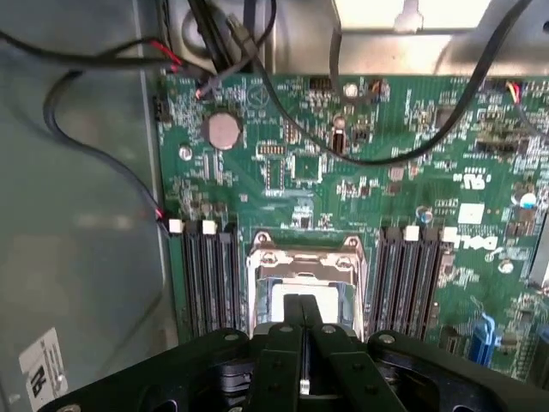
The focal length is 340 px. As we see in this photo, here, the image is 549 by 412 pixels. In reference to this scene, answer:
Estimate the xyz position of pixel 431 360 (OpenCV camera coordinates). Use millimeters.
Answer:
(42, 41, 90)

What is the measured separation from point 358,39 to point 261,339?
0.165 m

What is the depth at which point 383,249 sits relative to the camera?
0.207 metres

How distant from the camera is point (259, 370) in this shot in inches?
3.21

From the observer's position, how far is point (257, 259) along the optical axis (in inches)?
8.54

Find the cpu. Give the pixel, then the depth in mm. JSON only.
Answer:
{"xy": [270, 299], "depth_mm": 223}

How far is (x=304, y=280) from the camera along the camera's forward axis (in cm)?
21.5

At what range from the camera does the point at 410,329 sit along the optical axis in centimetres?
22.2

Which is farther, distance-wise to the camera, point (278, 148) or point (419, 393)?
point (278, 148)

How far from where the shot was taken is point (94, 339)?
0.153m

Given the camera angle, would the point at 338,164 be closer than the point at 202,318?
Yes

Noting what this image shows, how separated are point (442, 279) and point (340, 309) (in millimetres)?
67

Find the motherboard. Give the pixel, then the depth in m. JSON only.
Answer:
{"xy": [292, 172], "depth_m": 0.201}

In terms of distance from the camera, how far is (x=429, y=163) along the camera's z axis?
190 millimetres

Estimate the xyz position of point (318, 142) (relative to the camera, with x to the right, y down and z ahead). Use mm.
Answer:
(25, -37, 186)

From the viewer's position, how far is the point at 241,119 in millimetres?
194

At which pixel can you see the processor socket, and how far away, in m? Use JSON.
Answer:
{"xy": [302, 258], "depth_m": 0.212}

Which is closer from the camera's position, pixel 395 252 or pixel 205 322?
pixel 395 252

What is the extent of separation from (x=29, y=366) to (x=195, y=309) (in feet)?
0.409

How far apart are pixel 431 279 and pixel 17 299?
0.209m
